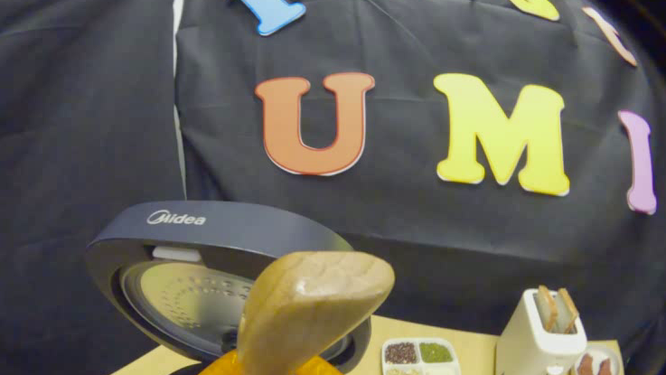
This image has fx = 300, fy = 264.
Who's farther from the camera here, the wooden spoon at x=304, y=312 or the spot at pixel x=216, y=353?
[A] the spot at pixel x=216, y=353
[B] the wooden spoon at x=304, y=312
[A]

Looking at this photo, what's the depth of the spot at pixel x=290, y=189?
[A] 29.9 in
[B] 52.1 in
[A]

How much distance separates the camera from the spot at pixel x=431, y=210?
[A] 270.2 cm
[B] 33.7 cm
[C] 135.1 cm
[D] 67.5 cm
[D]

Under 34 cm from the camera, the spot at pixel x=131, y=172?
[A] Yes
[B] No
[B]

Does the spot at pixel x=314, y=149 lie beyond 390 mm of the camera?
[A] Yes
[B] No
[A]

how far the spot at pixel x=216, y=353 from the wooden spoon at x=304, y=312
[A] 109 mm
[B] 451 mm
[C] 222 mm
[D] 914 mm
[C]

